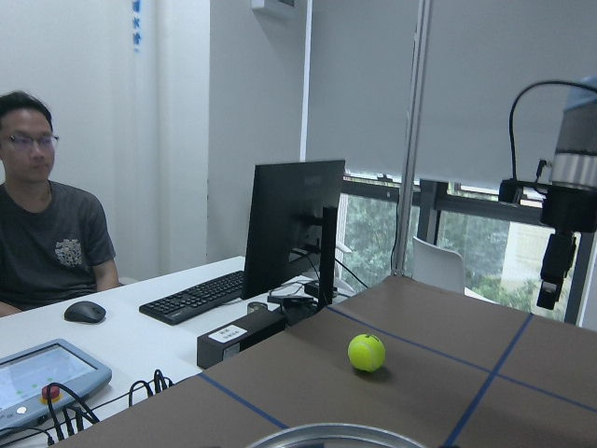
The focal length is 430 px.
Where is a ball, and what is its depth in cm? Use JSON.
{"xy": [366, 347], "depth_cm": 78.7}
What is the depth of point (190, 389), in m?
0.707
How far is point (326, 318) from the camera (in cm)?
100.7
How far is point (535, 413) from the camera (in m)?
0.716
